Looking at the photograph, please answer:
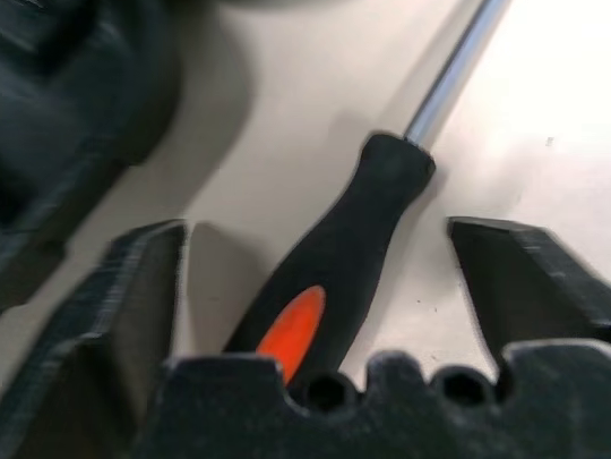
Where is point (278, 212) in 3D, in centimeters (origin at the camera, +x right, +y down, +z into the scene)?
(-0.6, -0.4, 10.8)

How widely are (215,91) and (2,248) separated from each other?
62 mm

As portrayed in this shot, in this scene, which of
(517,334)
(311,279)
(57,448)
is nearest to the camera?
(57,448)

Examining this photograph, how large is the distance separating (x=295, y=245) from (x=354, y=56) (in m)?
0.052

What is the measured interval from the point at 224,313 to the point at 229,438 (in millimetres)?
57

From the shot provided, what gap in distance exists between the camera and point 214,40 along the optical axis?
0.383 ft

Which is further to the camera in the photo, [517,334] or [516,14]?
[516,14]

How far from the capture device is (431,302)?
106 millimetres

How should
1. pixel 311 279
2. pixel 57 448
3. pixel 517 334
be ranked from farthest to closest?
1. pixel 311 279
2. pixel 517 334
3. pixel 57 448

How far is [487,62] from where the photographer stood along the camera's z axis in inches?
4.56

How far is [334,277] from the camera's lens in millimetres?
100

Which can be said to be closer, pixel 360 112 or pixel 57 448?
pixel 57 448

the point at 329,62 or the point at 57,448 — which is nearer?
the point at 57,448

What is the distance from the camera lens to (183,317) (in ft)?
0.339

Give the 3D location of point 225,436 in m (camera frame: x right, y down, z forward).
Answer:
(-0.009, 0.022, 0.048)

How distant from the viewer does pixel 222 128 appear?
0.112m

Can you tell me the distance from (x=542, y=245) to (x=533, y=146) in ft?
0.156

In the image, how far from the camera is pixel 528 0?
11.8cm

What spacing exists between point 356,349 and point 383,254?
0.075 feet

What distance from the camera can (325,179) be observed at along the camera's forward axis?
11.0 cm

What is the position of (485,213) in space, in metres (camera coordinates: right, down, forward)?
(0.044, -0.004, 0.111)

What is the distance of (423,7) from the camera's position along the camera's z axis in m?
0.118
